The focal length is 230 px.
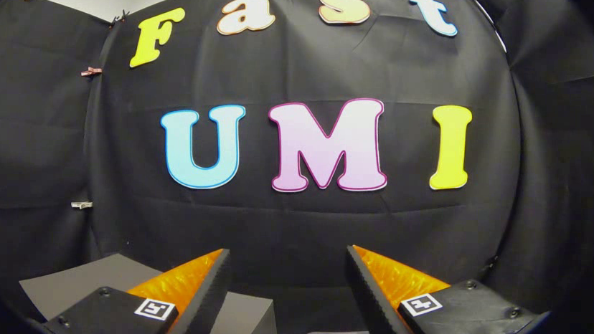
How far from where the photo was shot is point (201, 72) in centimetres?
74.5

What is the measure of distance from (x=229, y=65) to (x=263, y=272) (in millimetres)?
889

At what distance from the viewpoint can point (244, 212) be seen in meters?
0.775

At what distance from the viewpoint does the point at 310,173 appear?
74.3 cm

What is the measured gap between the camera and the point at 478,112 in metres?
0.636

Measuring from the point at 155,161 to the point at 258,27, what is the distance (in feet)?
2.370

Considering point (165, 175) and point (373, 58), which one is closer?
point (373, 58)

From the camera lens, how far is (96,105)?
74.9cm

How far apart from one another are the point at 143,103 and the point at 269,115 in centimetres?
55.2

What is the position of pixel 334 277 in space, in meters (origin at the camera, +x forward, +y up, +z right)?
(0.752, -0.471, 0.141)

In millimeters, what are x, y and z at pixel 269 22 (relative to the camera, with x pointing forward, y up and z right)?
(705, 624, -101)

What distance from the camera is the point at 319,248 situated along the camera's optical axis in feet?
2.476

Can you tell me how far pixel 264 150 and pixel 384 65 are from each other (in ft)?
1.730

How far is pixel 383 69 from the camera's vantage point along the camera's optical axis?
2.212ft

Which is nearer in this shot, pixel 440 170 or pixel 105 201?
pixel 440 170

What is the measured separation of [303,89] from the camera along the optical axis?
0.717 metres

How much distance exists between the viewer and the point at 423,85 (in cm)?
66.0

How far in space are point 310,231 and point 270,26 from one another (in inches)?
34.11

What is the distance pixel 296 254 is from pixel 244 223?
221 millimetres

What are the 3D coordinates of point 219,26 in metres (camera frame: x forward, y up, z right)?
(0.725, 0.643, -0.312)

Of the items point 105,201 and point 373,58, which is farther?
point 105,201
